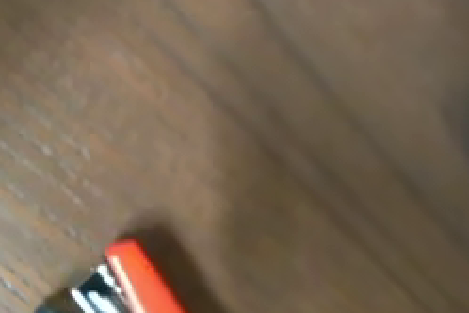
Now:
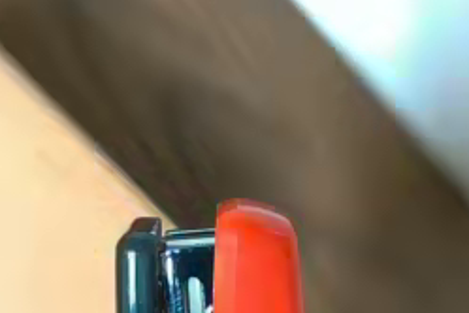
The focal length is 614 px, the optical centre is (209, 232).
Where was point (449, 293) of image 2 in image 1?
out of view
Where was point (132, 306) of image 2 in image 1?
moved
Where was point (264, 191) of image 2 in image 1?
out of view
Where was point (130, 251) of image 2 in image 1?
moved
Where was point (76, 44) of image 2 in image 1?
out of view
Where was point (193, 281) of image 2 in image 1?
moved
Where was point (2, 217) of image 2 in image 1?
out of view
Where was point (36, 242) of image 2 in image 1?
out of view
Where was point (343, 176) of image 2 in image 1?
out of view
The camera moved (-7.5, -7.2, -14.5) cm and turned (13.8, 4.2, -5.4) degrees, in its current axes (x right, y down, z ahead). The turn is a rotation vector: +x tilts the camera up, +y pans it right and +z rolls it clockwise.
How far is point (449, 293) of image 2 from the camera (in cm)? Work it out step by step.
Same point in image 1: out of view, so can't triangulate
Depth by eye ~ 39.3 cm
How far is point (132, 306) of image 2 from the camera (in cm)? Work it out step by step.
Same point in image 1: it moved, so can't triangulate
Depth by eye ~ 7.8 cm
